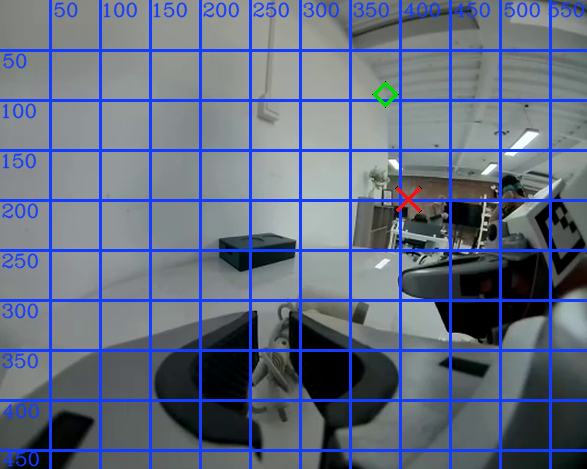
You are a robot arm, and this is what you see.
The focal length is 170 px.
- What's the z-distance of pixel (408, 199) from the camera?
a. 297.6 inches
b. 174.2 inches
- b
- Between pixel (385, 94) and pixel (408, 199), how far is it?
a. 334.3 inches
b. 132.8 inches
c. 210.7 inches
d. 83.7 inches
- b
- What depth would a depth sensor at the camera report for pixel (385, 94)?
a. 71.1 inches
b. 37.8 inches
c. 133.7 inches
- a
